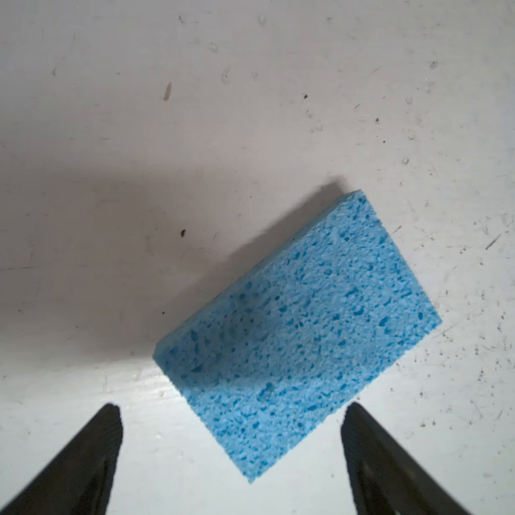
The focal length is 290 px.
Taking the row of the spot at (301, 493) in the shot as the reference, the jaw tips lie above it.
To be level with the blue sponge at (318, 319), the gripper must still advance 5cm.
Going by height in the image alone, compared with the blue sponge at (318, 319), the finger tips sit lower.
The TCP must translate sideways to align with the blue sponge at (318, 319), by 4cm right.
